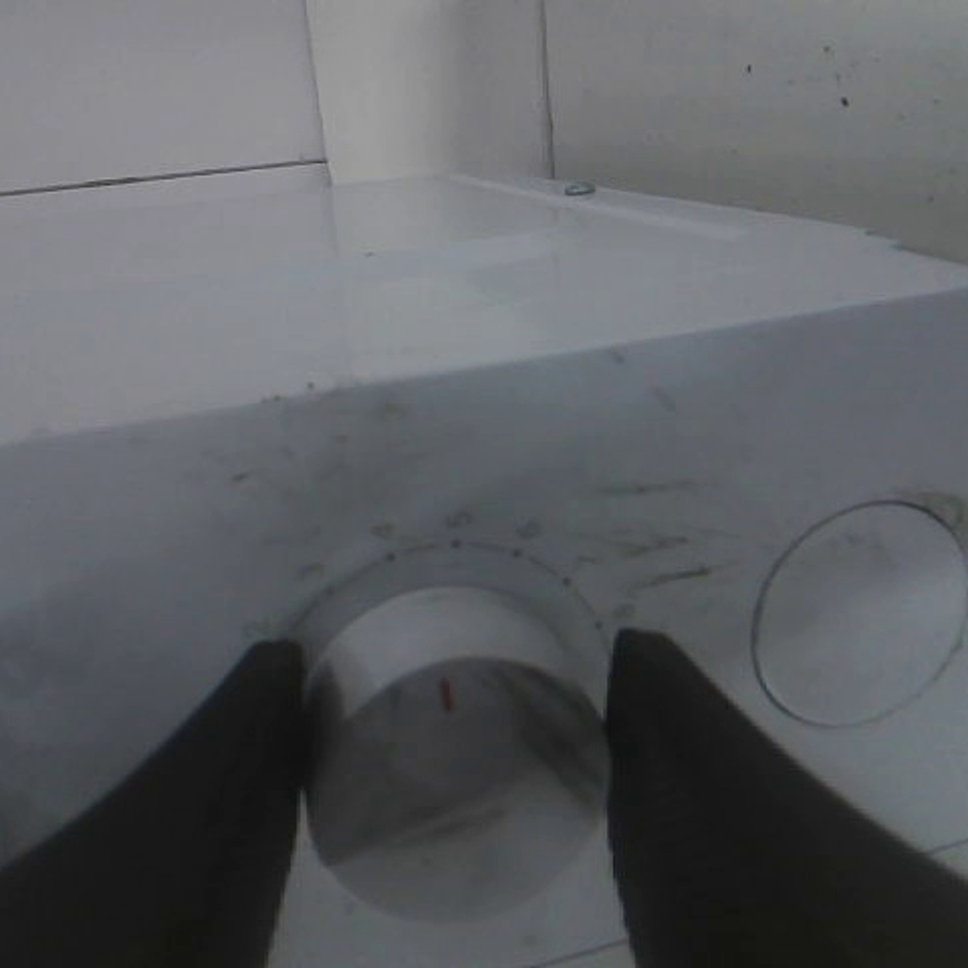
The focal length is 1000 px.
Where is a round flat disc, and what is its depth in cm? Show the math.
Pixel: (864, 618)
Edge pixels: (775, 701), (949, 527)
Size in pixels = sqrt((949 - 775)^2 + (701 - 527)^2) = 246 px
Actual size: about 3.5 cm
Distance from the camera = focal length * actual size / size in pixels = 1000 * 3.5 / 246 = 14.2 cm
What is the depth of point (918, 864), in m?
0.072
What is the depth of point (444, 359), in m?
0.124
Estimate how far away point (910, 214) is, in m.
0.190
